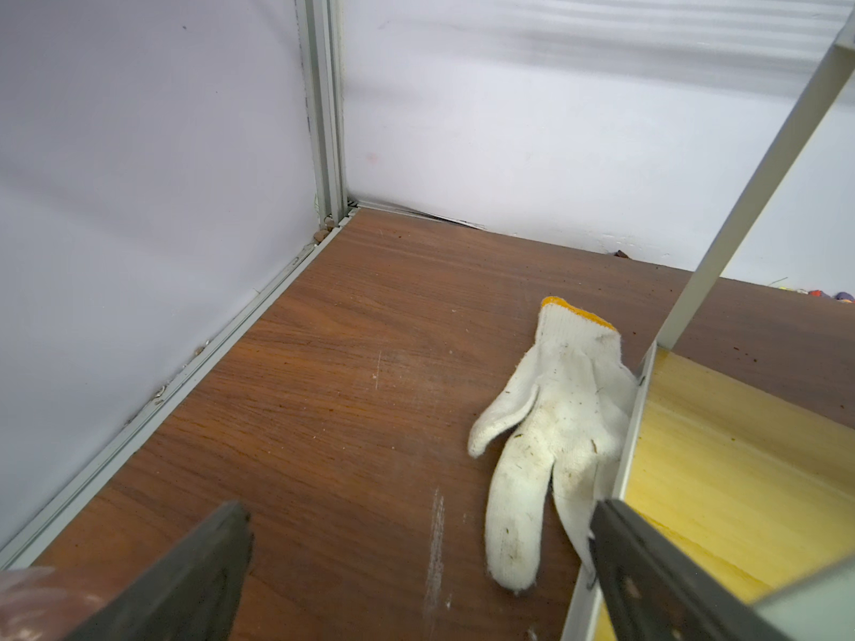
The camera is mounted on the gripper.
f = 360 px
1. Compute the distance along the gripper's forward axis from the finger tips to the white glove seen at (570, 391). Report lengths in millimetres.
127 millimetres
2. am i left of the white glove
Answer yes or no.
yes
